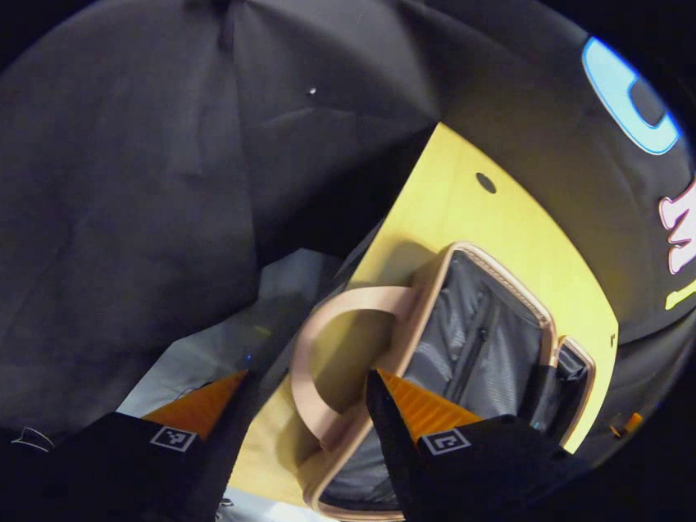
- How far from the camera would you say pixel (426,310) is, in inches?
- 7.3 in
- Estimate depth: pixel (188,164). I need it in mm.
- 277 mm
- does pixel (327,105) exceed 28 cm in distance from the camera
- yes
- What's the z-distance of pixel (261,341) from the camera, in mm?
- 828 mm
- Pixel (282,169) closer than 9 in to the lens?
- no
